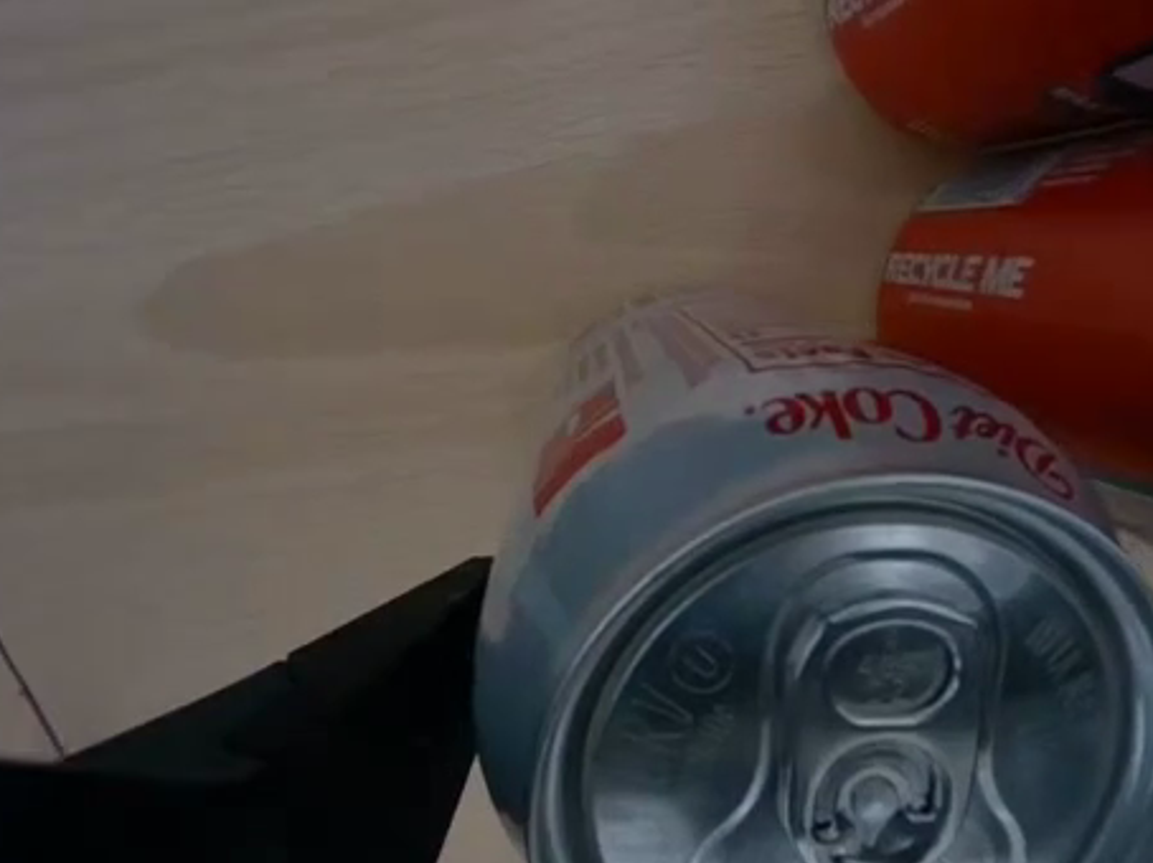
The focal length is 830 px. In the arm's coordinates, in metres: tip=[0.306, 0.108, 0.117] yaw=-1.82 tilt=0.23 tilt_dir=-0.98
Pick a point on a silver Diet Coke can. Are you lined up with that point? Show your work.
Silver Diet Coke can: at (834, 656)
Where the gripper would land: (774, 602)
Offset right in the picture ≈ -0.006 m (measured in the arm's xy plane; from this camera angle, the point appears right of the landing spot)
Offset up in the picture ≈ 0.011 m (measured in the arm's xy plane; from this camera angle, the point appears below the landing spot)
Picture right, in the arm's axes = (cos(yaw), sin(yaw)) = (cos(-1.82), sin(-1.82)) = (-0.247, -0.969)
Picture up, in the arm's axes = (-sin(yaw), cos(yaw)) = (0.969, -0.247)
Move = offset right × picture right + offset up × picture up = -0.006 × (-0.247, -0.969) + 0.011 × (0.969, -0.247) = (0.012, 0.003) m
Target = tip + move = (0.306, 0.108) + (0.012, 0.003) = (0.318, 0.111) m
Distance to move = √(0.012² + 0.003²) = 0.012 m
Lined up (within 0.02 m)? 0.012 < 0.02, so yes
